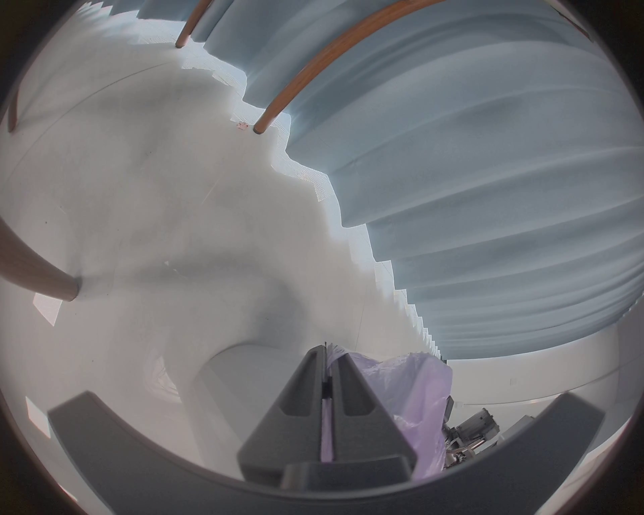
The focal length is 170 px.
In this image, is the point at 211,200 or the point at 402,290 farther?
the point at 402,290

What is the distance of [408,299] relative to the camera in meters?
0.77

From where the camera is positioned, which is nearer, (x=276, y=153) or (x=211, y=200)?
(x=211, y=200)

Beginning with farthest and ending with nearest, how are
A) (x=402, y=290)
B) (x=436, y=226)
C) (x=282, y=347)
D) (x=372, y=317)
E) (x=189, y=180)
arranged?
(x=402, y=290) → (x=372, y=317) → (x=436, y=226) → (x=282, y=347) → (x=189, y=180)

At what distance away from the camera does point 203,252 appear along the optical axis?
0.720 feet

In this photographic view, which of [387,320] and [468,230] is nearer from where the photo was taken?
[468,230]

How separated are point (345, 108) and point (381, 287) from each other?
585mm

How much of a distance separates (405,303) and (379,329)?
341 millimetres

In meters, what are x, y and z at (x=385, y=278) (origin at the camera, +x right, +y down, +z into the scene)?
(0.258, 0.085, 0.682)

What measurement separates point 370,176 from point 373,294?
0.38 meters

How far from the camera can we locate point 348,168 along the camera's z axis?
416 mm

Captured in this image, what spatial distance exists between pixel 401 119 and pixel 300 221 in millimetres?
305

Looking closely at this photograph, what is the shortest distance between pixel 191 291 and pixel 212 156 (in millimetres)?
227

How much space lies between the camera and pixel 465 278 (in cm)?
48.7

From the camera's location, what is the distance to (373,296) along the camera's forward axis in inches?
22.80

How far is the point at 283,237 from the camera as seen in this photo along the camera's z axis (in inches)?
13.35

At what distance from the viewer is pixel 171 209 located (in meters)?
0.19

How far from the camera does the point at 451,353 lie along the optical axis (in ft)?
4.76

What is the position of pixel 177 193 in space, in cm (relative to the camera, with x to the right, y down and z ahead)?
(-21.1, -9.3, 19.8)

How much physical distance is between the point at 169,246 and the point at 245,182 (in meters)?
0.17

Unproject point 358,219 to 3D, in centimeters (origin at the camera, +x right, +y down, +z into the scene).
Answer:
(9.4, -9.8, 43.7)

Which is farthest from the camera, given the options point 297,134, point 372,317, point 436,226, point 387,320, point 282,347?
point 387,320

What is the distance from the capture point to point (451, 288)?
64.5cm
